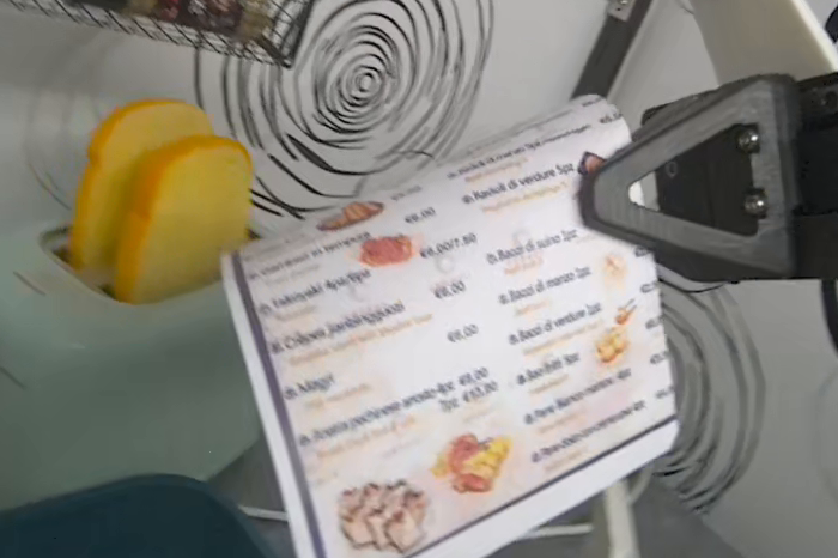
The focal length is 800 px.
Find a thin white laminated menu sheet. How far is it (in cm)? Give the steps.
Position in the image: (453, 331)
Endpoints: (270, 453), (656, 283)
Span in pixels = √((656 − 270)² + (453 − 283)²) = 422 px
True span ≈ 13.5 cm
Distance from the camera = focal length × true span ÷ span in pixels = 800 × 13.5 ÷ 422 = 25.6 cm
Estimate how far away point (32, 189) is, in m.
0.62
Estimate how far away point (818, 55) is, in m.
0.29
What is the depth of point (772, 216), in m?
0.28
